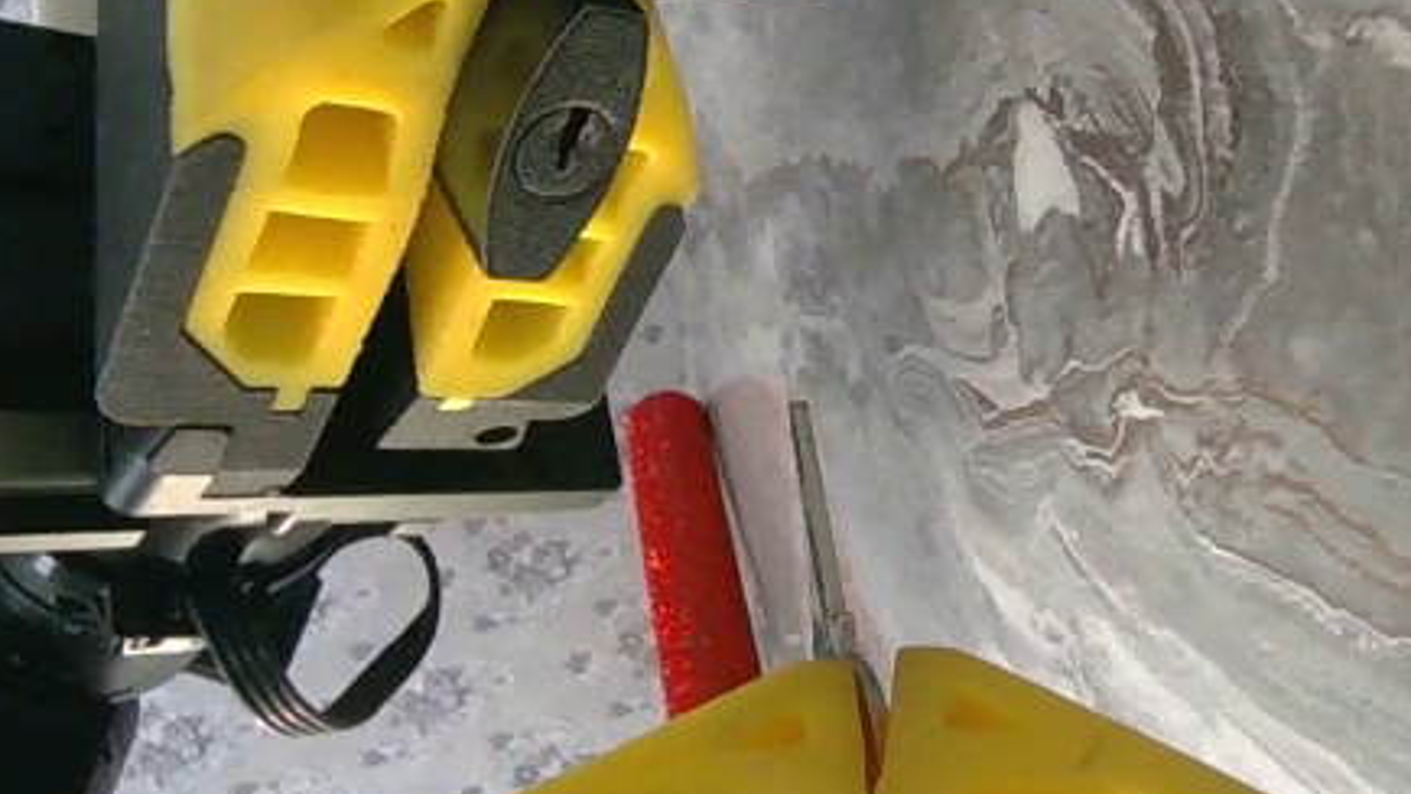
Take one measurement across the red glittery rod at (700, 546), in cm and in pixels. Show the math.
True size ≈ 4.0 cm
Endpoints: (641, 558), (733, 541)
Size in the image = √((733 − 641)² + (558 − 541)²) = 94 px
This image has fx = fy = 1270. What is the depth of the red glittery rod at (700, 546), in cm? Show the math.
Depth = focal length × true size ÷ size in the image = 1270 × 4.0 ÷ 94 = 54.0 cm
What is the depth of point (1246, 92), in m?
0.123
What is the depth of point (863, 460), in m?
0.304
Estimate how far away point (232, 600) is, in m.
0.194
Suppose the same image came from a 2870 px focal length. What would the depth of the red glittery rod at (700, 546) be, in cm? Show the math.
Depth = focal length × true size ÷ size in the image = 2870 × 4.0 ÷ 94 = 122.1 cm
